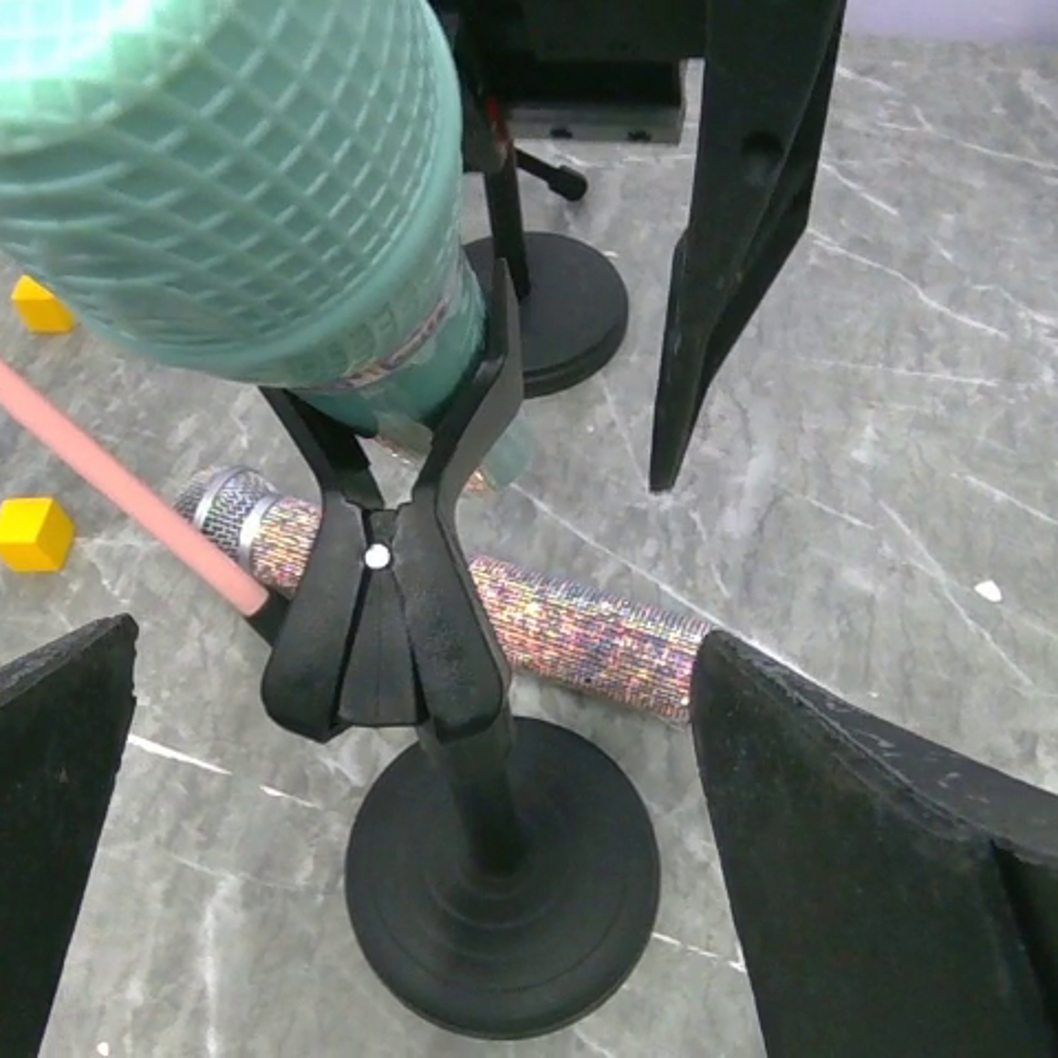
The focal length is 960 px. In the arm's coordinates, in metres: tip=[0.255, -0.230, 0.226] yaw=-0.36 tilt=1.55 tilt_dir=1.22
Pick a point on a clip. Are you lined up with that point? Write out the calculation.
Clip: at (389, 598)
Spot straight below the gripper: (412, 651)
Error right in the picture ~ -0.004 m
Error up in the picture ~ 0.008 m
Picture right, in the arm's axes = (cos(yaw), sin(yaw)) = (cos(-0.36), sin(-0.36)) = (0.936, -0.352)
Picture up, in the arm's axes = (-sin(yaw), cos(yaw)) = (0.352, 0.936)
Move = error right * picture right + error up * picture up = -0.004 * (0.936, -0.352) + 0.008 * (0.352, 0.936) = (-0.001, 0.009) m
New position = tip + move = (0.255, -0.230) + (-0.001, 0.009) = (0.254, -0.221) m
Length of the move = sqrt((-0.001)**2 + 0.009**2) = 0.009 m
Lined up (within 0.02 m)? 0.009 < 0.02, so yes
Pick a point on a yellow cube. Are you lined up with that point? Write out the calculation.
Yellow cube: at (29, 536)
Spot straight below the gripper: (412, 651)
Error right in the picture ~ -0.216 m
Error up in the picture ~ 0.182 m
Picture right, in the arm's axes = (cos(yaw), sin(yaw)) = (cos(-0.36), sin(-0.36)) = (0.936, -0.352)
Picture up, in the arm's axes = (-sin(yaw), cos(yaw)) = (0.352, 0.936)
Move = error right * picture right + error up * picture up = -0.216 * (0.936, -0.352) + 0.182 * (0.352, 0.936) = (-0.138, 0.246) m
New position = tip + move = (0.255, -0.230) + (-0.138, 0.246) = (0.117, 0.016) m
Length of the move = sqrt((-0.138)**2 + 0.246**2) = 0.282 m
Lined up (within 0.02 m)? 0.282 >= 0.02, so no
